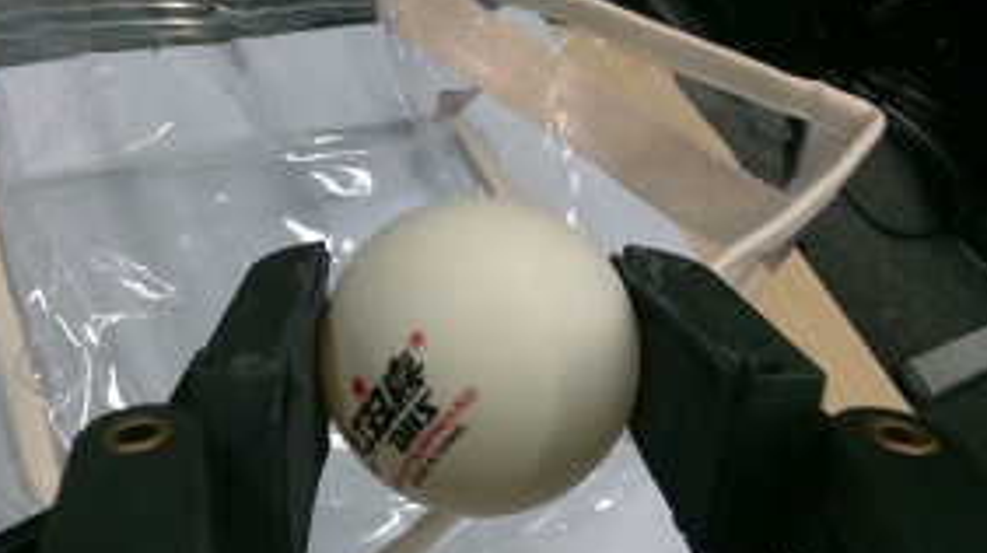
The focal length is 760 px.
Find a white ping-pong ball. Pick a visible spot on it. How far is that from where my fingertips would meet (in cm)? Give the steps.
Where the fingertips would meet: pixel (472, 306), depth ≈ 11.2 cm
White ping-pong ball: pixel (481, 334), depth ≈ 7.7 cm
Ahead = object depth - fingertip depth = 7.7 - 11.2 = -3.5 cm
Right of the fingertips ≈ -0.2 cm
Down from the fingertips ≈ 0.1 cm
Distance = sqrt(ahead^2 + right^2 + down^2) = sqrt((-3.5)^2 + (-0.2)^2 + 0.1^2) = 3.5 cm
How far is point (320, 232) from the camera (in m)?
0.37
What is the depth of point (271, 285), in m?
0.09
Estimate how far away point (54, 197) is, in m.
0.34
